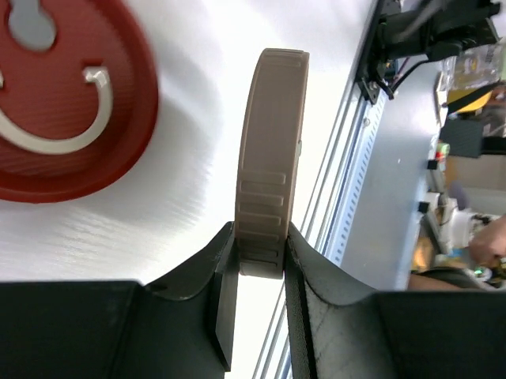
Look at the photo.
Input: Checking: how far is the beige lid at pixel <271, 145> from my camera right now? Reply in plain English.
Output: About 110 millimetres from the camera.
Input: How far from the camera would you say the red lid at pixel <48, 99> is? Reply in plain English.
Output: Looks like 138 millimetres.
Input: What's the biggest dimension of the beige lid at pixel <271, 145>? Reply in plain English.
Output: Roughly 92 millimetres at its longest.
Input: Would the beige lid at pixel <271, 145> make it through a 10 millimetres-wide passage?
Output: No
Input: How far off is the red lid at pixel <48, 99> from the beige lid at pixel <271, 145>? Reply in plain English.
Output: Roughly 106 millimetres in a straight line.
